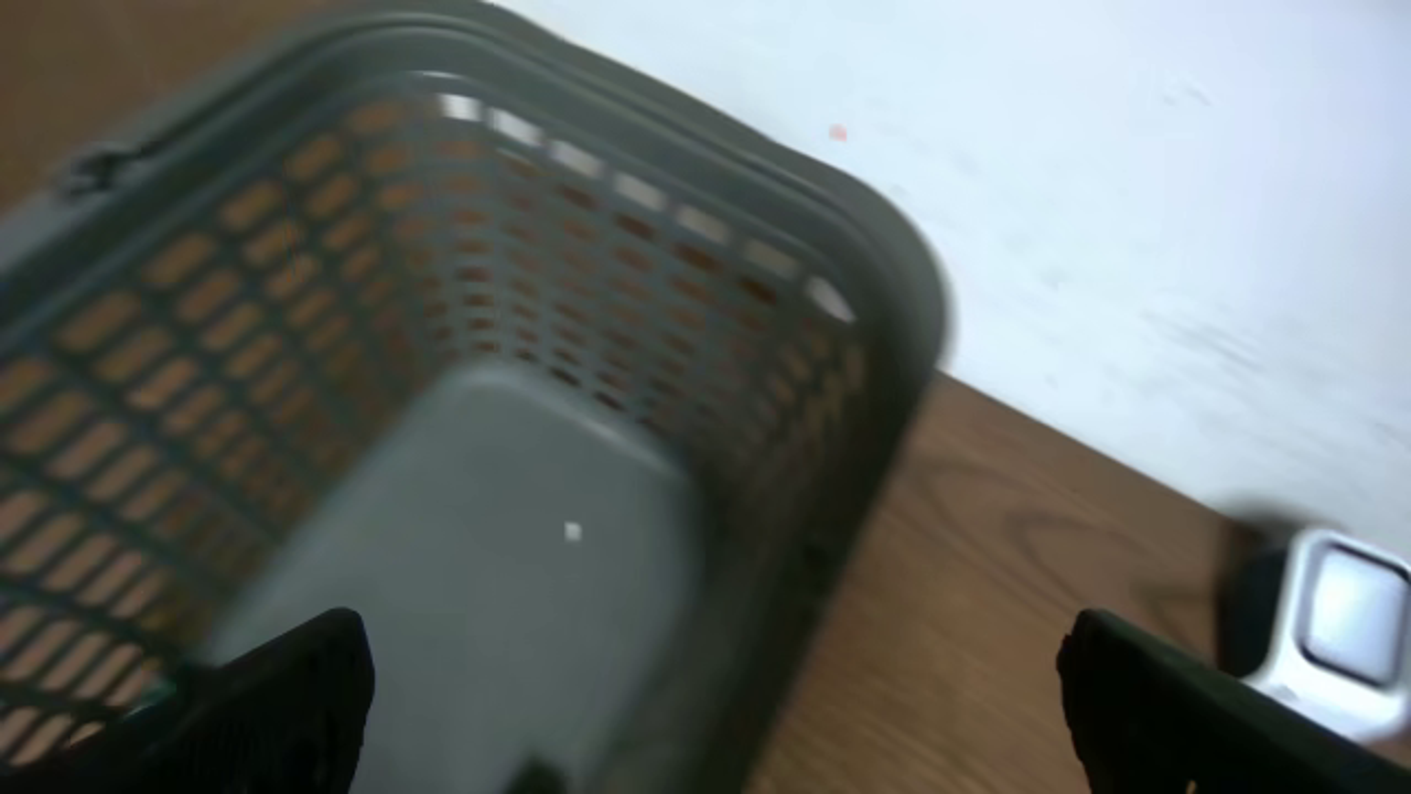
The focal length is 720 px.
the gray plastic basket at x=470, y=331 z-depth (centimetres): 48
